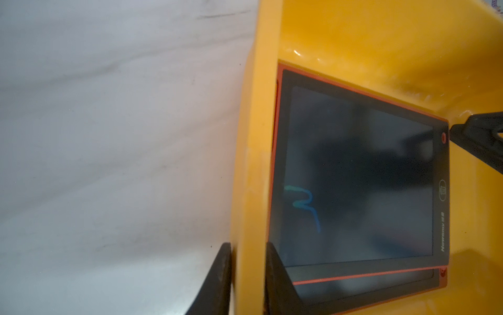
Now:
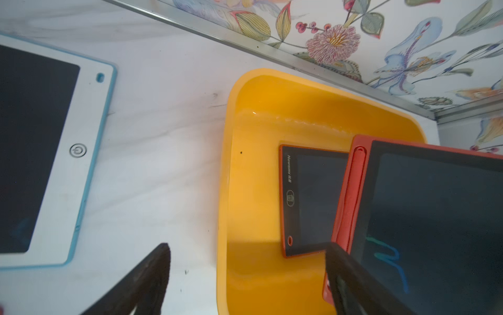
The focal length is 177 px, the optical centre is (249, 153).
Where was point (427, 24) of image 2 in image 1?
out of view
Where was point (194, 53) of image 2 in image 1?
out of view
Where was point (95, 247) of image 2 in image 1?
out of view
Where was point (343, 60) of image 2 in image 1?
out of view
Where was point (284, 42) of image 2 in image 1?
out of view
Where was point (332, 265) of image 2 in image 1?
on the gripper
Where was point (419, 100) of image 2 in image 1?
out of view
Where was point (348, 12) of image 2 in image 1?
out of view
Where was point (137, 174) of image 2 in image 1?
[57, 153]
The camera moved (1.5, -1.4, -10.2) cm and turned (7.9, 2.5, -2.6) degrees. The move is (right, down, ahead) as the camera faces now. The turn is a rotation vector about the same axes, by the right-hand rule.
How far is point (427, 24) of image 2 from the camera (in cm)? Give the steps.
Same point in image 1: out of view, so can't triangulate
Estimated depth ≈ 26.3 cm
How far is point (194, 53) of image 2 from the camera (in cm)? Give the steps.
Same point in image 1: out of view, so can't triangulate
Estimated depth ≈ 23.7 cm
